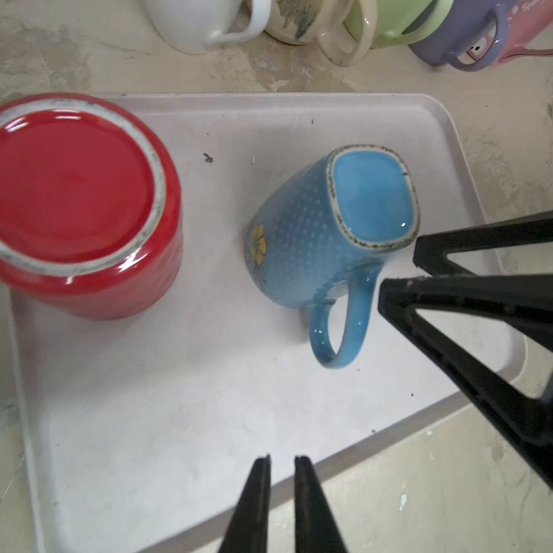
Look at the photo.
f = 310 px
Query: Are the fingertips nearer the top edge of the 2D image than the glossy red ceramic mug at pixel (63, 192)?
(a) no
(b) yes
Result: a
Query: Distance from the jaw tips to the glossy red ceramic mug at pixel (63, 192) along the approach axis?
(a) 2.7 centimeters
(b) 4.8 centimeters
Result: b
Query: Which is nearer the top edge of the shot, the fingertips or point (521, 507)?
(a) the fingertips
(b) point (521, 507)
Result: a
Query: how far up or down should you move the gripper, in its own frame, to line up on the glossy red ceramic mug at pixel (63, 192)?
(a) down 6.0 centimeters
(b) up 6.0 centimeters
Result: b
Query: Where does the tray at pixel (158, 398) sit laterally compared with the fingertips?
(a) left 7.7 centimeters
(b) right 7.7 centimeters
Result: a
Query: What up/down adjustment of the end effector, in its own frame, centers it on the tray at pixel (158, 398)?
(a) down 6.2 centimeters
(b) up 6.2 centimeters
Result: a
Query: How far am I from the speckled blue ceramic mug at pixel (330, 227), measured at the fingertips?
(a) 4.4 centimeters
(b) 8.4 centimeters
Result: b
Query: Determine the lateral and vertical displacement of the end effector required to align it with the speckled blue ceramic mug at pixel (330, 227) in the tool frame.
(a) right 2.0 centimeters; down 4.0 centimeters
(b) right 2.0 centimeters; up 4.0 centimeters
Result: b
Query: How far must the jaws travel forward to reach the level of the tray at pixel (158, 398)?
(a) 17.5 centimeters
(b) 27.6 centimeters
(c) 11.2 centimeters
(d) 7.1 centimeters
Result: d
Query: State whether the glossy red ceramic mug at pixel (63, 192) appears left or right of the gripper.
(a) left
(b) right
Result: a
